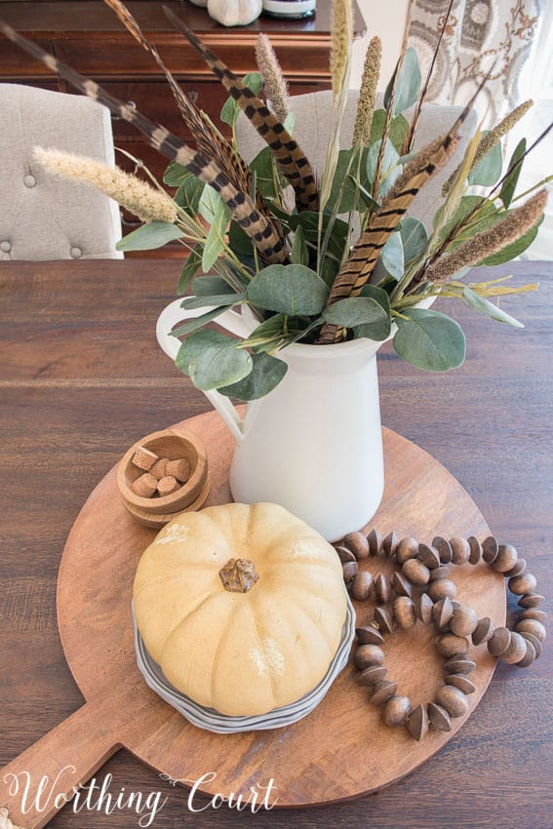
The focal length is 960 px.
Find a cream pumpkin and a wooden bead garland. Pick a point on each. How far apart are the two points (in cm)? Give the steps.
Cream pumpkin: at (241, 607), depth: about 77.0 cm
Wooden bead garland: at (438, 611), depth: about 85.1 cm
Gap across the image: about 17.3 cm
Depth gap = 85.1 - 77.0 = 8.1 cm
Total distance = sqrt(gap across the image^2 + depth gap^2) = sqrt(17.3^2 + 8.1^2) = 19.1 cm
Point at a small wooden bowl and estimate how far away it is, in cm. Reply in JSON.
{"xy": [173, 453], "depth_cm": 95.3}
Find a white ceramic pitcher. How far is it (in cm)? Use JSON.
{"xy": [304, 430], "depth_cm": 83.2}
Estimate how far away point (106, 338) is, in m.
1.182
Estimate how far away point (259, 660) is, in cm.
75.5
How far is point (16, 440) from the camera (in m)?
1.052
